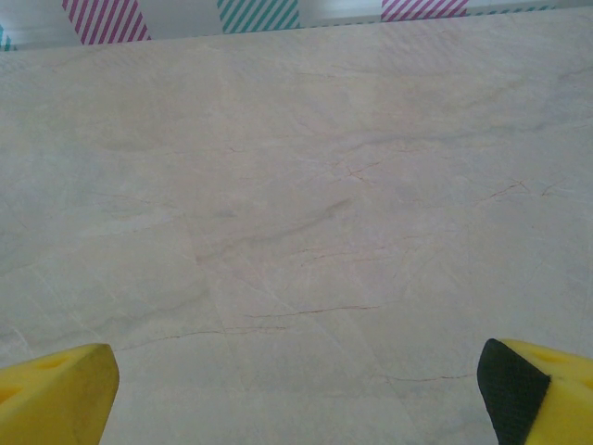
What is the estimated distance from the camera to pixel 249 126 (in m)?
0.276

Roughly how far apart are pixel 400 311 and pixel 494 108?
0.180 metres

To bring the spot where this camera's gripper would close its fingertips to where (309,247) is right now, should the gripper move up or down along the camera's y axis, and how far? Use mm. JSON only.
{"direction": "up", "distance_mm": 22}

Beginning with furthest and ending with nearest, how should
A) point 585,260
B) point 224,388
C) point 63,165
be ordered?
1. point 63,165
2. point 585,260
3. point 224,388

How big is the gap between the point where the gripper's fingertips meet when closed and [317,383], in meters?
0.071

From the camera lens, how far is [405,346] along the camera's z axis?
0.160m

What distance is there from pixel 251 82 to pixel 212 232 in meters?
0.167

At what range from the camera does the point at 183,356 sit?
0.552 feet

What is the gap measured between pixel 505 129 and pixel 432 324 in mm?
157

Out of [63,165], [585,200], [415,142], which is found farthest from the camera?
[63,165]

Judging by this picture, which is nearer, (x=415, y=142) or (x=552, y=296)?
(x=552, y=296)

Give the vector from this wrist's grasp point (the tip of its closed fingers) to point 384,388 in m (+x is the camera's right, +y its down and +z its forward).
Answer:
(0.037, 0.033, 0.057)

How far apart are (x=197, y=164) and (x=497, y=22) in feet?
1.026

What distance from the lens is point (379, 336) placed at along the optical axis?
16.4 cm

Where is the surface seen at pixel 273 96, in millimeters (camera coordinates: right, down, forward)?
(-15, -105, 300)

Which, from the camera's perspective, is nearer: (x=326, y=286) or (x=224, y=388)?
(x=224, y=388)

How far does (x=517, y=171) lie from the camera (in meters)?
0.220

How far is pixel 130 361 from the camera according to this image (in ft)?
0.556

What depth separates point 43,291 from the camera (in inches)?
7.85

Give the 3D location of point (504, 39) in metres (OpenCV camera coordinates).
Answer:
(0.189, -0.164, 0.320)

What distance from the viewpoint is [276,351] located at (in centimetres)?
16.5

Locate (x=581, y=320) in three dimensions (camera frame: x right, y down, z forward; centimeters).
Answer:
(12.8, 4.3, 15.9)

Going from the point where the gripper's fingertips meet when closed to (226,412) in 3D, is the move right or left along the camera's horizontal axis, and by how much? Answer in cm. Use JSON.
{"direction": "left", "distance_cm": 2.9}

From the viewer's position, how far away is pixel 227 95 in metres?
0.309

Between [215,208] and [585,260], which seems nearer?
[585,260]

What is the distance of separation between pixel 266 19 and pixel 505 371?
1.349ft

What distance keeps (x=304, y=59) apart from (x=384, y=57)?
7.2 cm
